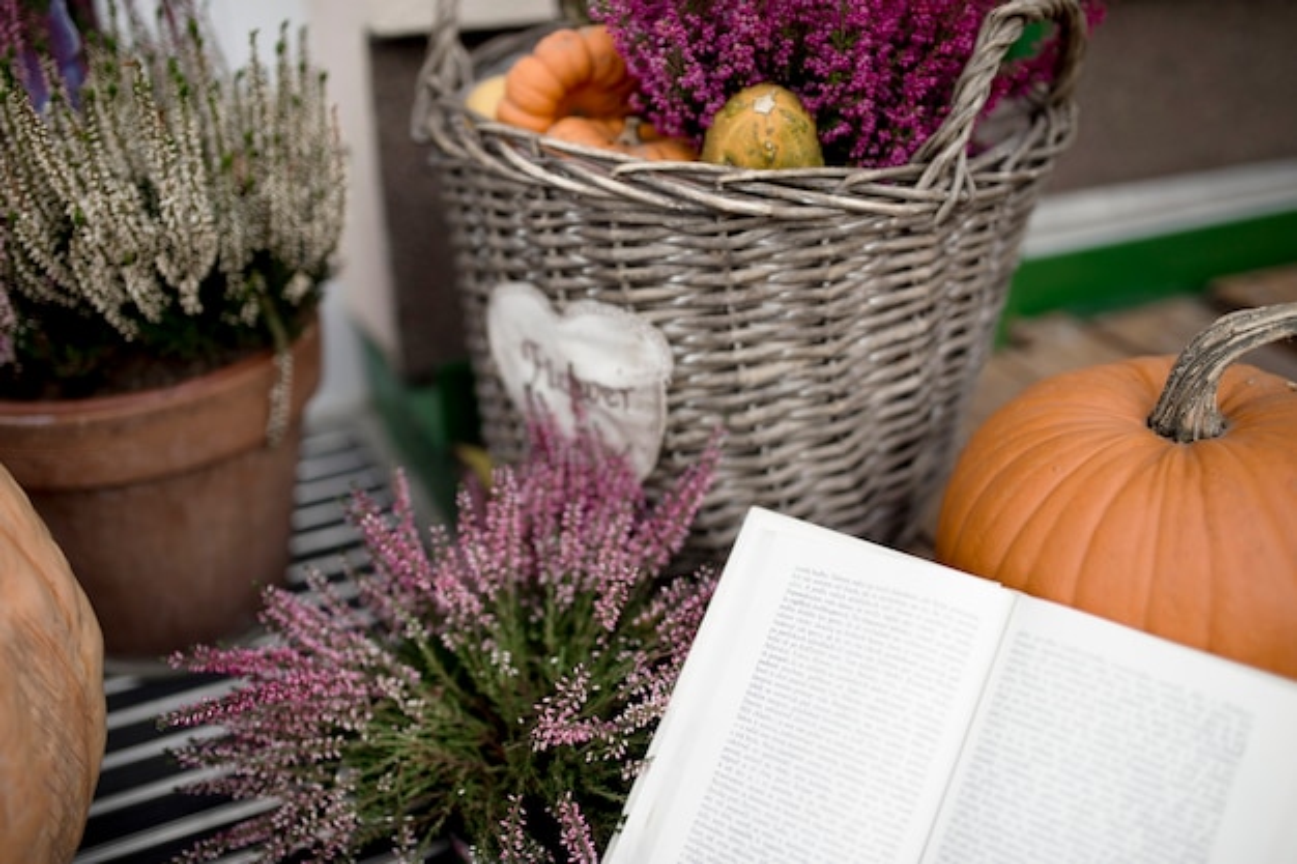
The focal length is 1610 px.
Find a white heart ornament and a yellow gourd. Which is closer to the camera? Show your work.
White heart ornament: at (585, 365), depth ~ 115.8 cm
Yellow gourd: at (763, 131), depth ~ 105.2 cm
Comparison: 105.2 < 115.8
Closer to the camera: yellow gourd
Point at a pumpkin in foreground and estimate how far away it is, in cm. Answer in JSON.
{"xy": [1148, 496], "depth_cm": 98.2}
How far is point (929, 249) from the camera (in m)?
1.10
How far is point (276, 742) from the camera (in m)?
1.03
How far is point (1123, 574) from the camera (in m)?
0.97
